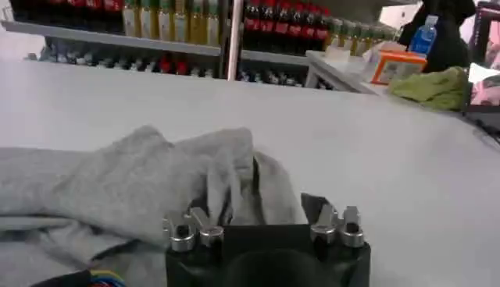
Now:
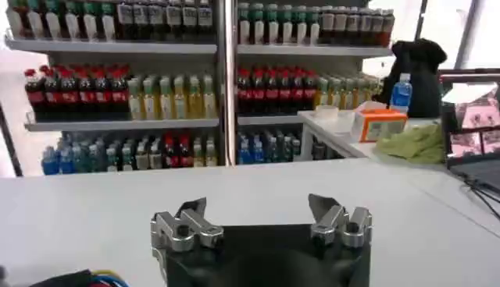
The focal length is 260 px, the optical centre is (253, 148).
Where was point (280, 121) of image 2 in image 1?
[285, 60]
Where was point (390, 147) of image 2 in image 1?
[404, 88]
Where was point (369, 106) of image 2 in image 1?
[386, 47]
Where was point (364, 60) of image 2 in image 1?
[383, 8]
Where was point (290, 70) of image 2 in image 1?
[303, 5]
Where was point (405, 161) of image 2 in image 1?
[418, 104]
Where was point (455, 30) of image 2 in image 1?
out of view
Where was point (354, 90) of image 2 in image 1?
[367, 38]
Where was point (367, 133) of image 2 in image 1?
[381, 74]
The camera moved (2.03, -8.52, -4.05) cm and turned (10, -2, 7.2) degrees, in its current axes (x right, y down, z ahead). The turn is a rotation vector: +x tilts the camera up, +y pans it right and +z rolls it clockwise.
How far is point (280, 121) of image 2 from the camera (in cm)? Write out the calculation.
Same point in image 1: (285, 60)
Lens distortion: small
Corrected for the turn = (285, 60) rotated by (-10, 2, -7.2) degrees = (285, 104)
Shift in y = 104 - 121 = -17 px
Pixels from centre = 104 - 148 = -44 px
Depth = (focal length * move down - pixels from centre * move ahead) / shift = (260 * (-8.52) - (-44) * (-4.05)) / (-17) = (-2215.2 - 178.2) / (-17) = -2393.4 / (-17) = 140.8 cm
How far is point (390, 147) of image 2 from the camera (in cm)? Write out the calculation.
Same point in image 1: (404, 88)
Lens distortion: small
Corrected for the turn = (404, 88) rotated by (-10, 2, -7.2) degrees = (406, 115)
Shift in y = 115 - 147 = -32 px
Pixels from centre = 115 - 148 = -33 px
Depth = (focal length * move down - pixels from centre * move ahead) / shift = (260 * (-8.52) - (-33) * (-4.05)) / (-32) = (-2215.2 - 133.65) / (-32) = -2348.85 / (-32) = 73.4 cm
